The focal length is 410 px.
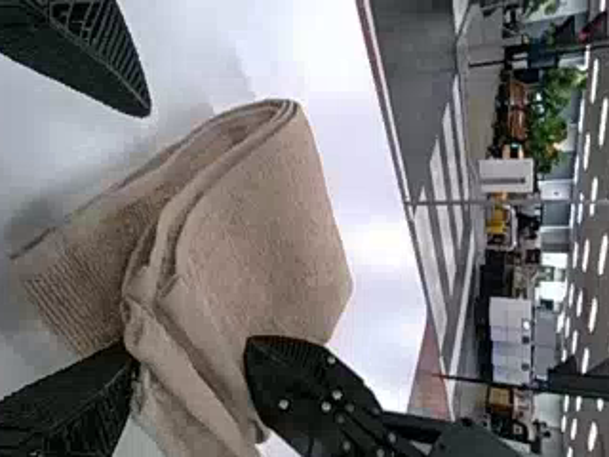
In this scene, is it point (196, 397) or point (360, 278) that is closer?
point (196, 397)

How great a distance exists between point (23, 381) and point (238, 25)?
0.259 metres

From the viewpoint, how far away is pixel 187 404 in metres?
0.199

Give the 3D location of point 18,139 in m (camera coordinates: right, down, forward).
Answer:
(-0.121, -0.038, 0.176)

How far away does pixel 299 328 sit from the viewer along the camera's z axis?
1.009ft

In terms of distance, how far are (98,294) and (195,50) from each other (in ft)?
0.537

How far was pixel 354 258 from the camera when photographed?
0.504 meters

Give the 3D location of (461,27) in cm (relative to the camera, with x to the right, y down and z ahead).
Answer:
(241.0, -308.5, 620.7)

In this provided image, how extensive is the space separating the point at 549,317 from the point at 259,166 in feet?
31.039

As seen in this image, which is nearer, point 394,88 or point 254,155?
point 254,155

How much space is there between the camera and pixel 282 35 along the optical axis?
35.5cm

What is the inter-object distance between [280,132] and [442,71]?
554.4 cm

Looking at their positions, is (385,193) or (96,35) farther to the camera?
(385,193)

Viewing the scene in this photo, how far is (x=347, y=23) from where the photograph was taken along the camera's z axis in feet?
1.556

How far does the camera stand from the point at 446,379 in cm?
514.0

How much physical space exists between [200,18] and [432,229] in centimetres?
466.0

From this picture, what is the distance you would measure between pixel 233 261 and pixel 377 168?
0.366 metres

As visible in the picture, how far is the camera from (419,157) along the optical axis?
13.605 feet

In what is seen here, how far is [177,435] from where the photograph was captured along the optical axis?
0.205 meters

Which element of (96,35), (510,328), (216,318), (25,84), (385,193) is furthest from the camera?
(510,328)

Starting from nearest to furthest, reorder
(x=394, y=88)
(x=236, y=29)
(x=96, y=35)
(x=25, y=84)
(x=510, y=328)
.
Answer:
(x=96, y=35)
(x=25, y=84)
(x=236, y=29)
(x=394, y=88)
(x=510, y=328)

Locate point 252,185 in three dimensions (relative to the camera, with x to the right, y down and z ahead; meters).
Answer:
(-0.032, -0.026, 0.254)

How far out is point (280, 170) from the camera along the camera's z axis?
0.269 m
